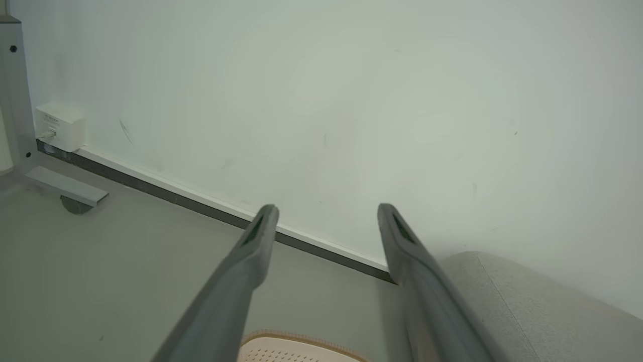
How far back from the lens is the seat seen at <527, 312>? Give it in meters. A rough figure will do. 0.47 m
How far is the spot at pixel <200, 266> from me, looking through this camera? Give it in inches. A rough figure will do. 24 in
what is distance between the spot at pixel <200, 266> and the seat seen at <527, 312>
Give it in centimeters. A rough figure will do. 74 cm
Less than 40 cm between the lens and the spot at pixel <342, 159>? nope
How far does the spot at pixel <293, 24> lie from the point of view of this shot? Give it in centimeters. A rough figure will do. 48 cm
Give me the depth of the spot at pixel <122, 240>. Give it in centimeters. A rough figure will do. 57 cm
